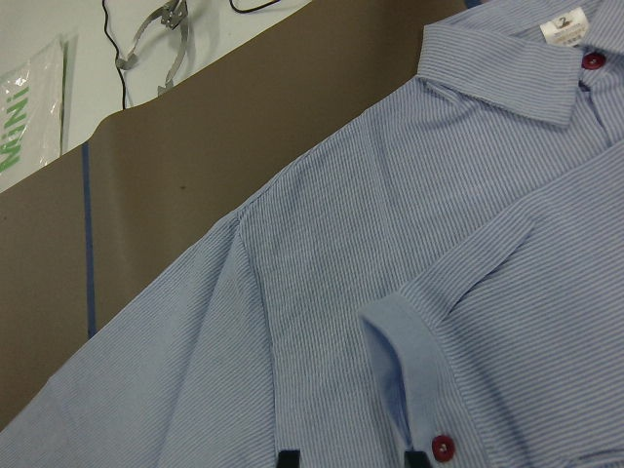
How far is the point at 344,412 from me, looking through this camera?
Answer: It's about 0.287 m away.
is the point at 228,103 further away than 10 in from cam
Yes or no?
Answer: yes
